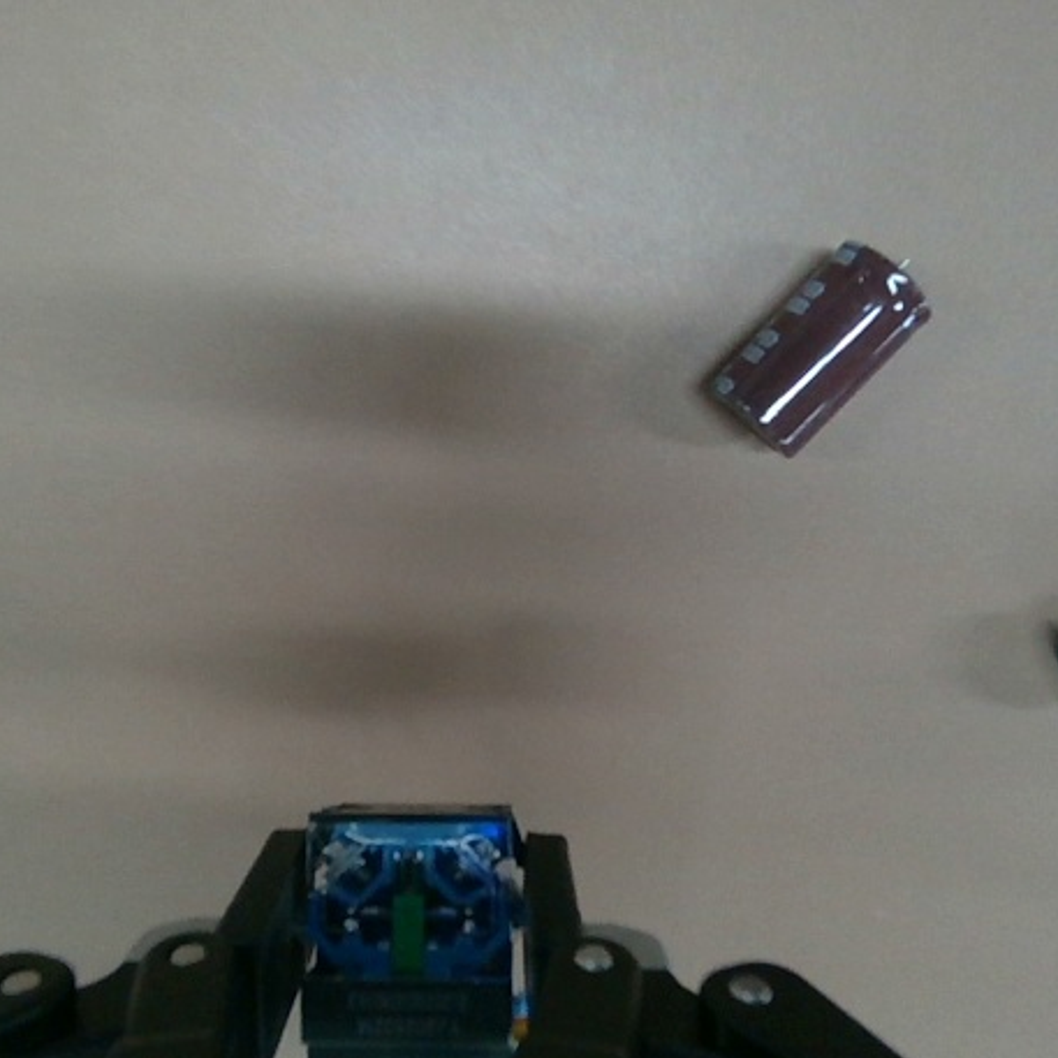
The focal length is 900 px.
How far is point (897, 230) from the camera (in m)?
0.245
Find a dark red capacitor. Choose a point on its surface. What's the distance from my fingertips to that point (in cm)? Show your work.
Where the fingertips would meet: at (421, 885), depth ≈ 16.4 cm
Dark red capacitor: at (857, 306), depth ≈ 22.7 cm
Ahead = object depth - fingertip depth = 22.7 - 16.4 = 6.3 cm
Right of the fingertips ≈ 10.7 cm
Down from the fingertips ≈ -12.4 cm
Distance = √(ahead² + right² + down²) = √(6.3² + 10.7² + (-12.4)²) = 17.5 cm
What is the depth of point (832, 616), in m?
0.280
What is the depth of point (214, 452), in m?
0.263
